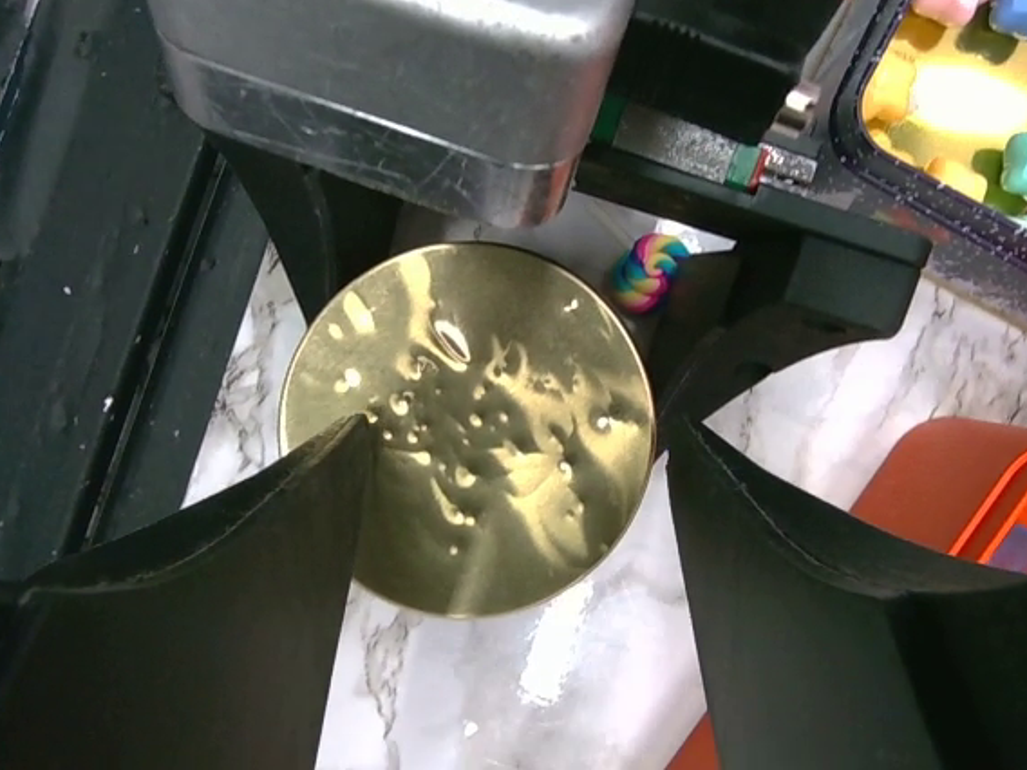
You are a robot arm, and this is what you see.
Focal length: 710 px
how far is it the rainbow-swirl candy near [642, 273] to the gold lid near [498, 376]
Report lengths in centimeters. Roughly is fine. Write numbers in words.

eight centimetres

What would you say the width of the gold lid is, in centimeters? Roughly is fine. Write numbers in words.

six centimetres

